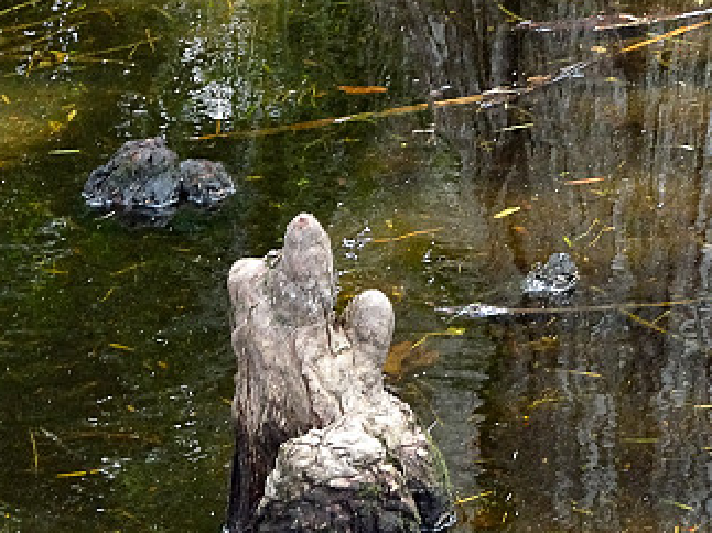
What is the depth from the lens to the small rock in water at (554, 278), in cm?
601.6
